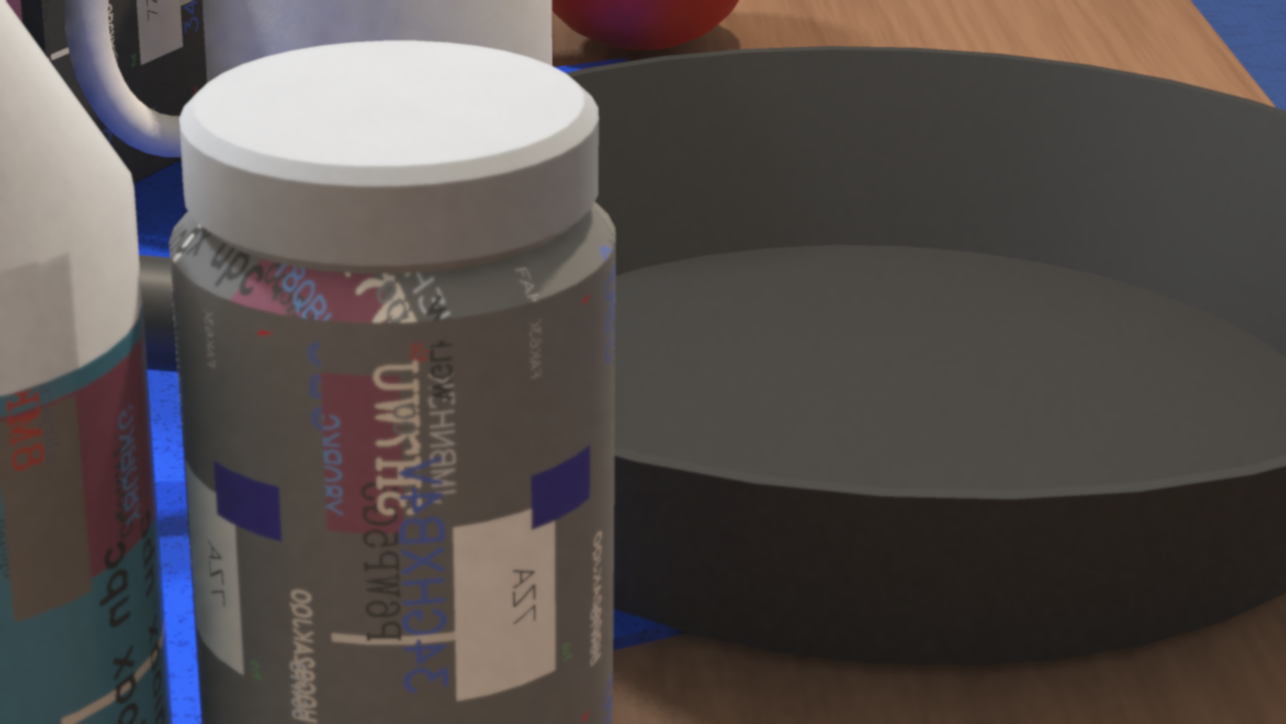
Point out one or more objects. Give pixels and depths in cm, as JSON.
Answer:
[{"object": "pan", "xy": [935, 351], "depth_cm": 58.5}]

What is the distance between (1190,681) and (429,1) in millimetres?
250

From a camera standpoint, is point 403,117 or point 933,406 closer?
point 403,117

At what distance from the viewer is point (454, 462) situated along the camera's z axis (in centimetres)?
36.0

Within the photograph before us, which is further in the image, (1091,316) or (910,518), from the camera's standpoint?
(1091,316)

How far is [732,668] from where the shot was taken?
47.5 cm

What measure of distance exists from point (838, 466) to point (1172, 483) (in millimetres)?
108

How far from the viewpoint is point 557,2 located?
775 mm

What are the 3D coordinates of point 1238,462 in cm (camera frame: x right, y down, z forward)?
(11.9, 2.0, 53.7)

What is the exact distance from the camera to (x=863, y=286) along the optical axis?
619mm

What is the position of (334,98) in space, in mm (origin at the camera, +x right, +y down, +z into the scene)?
(-42, -36, 370)

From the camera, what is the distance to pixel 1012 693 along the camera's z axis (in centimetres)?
46.8

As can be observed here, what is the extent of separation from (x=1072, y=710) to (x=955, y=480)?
0.248 feet

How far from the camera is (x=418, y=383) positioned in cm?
35.4

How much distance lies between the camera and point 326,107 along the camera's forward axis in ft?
1.201

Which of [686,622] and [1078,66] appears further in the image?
[1078,66]

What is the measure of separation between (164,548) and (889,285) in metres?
0.192

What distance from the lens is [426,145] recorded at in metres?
0.353
